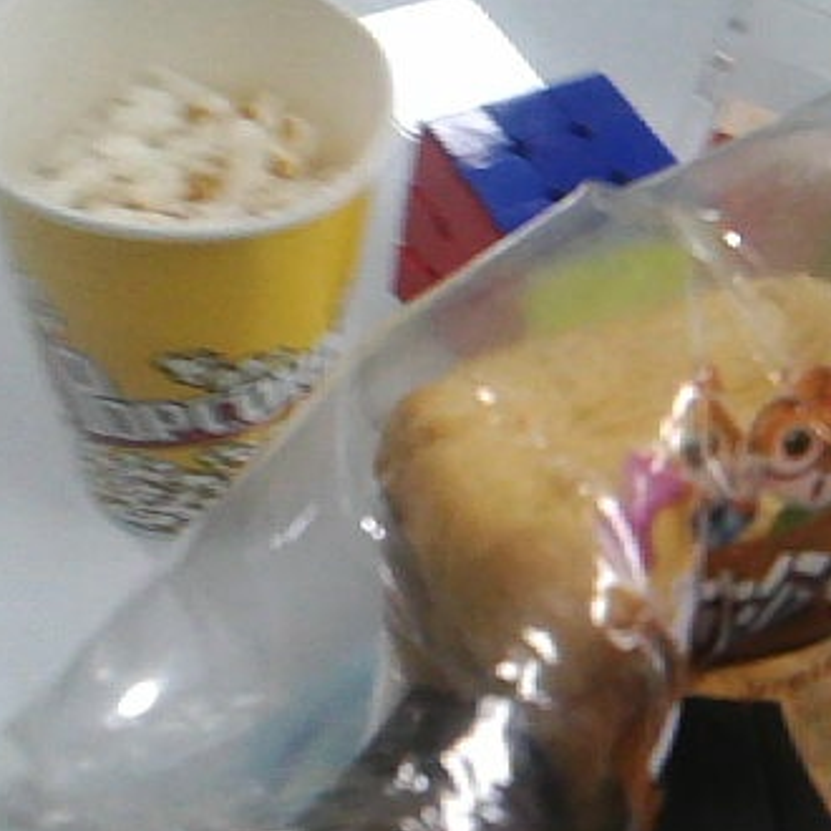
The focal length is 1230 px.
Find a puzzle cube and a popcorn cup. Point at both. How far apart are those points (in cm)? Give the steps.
Puzzle cube: pixel (494, 164), depth ~ 47.5 cm
Popcorn cup: pixel (185, 333), depth ~ 35.5 cm
Offset across the image ~ 11.4 cm
Depth offset = 47.5 - 35.5 = 12.0 cm
Total distance = sqrt(offset across the image**2 + depth offset**2) = sqrt(11.4**2 + 12.0**2) = 16.6 cm
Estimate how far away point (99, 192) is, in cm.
33.1
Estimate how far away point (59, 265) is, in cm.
33.2
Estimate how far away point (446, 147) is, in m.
0.475
